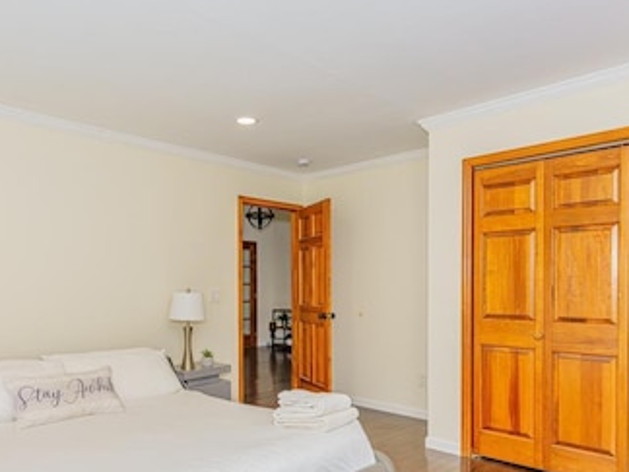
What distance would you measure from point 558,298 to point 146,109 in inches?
121

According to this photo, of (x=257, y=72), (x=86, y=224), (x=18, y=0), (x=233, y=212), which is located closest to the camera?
(x=18, y=0)

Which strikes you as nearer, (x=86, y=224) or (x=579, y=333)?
(x=579, y=333)

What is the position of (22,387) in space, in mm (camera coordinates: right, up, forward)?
(-1606, -833, 2781)

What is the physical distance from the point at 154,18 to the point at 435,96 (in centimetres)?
195

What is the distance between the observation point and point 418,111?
4.11m

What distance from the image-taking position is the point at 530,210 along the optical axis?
12.2ft

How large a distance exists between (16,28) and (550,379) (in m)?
3.68

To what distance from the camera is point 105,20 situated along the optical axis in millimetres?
2644

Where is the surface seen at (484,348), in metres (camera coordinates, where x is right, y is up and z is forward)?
(1.21, -0.83, 3.88)

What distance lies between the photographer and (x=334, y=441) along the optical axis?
2554 mm

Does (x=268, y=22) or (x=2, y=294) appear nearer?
(x=268, y=22)

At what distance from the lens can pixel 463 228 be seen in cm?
402

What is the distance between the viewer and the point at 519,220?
3.76 meters

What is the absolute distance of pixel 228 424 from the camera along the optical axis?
2.70 m

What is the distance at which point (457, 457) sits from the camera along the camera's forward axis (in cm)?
388

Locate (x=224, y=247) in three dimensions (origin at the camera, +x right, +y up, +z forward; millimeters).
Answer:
(-888, -132, 5188)

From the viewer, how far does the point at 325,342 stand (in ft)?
17.6

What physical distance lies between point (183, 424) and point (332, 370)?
124 inches

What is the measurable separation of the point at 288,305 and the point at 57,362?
7.30 meters

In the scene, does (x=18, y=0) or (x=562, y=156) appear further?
(x=562, y=156)

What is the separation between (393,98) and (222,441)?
2.53 metres

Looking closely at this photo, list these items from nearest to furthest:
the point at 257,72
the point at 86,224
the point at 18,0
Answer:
1. the point at 18,0
2. the point at 257,72
3. the point at 86,224
